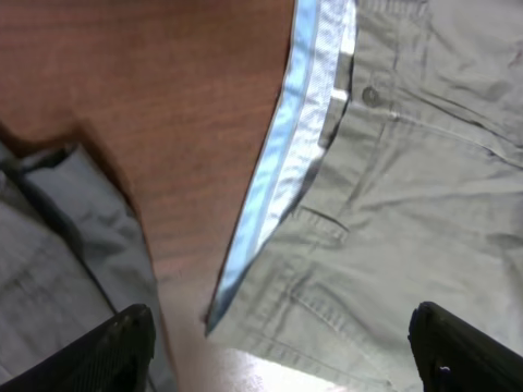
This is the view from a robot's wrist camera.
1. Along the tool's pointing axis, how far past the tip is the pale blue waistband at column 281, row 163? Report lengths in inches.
8.0 in
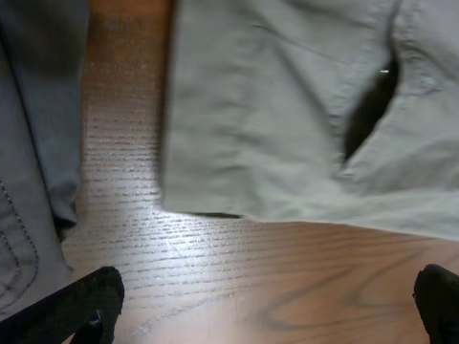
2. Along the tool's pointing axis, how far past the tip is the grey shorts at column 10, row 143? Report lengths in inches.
1.5 in
